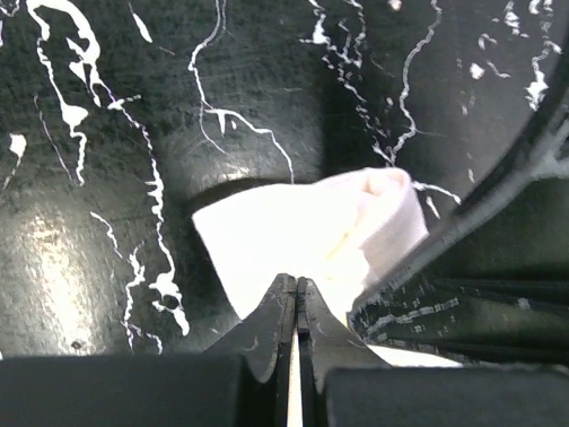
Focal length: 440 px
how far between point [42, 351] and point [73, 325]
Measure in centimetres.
1.5 cm
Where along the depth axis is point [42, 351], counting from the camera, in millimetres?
165 mm
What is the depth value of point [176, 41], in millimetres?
166 mm
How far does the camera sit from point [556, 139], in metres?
0.087 m
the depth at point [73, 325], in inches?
6.5 in
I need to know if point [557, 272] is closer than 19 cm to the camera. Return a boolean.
true
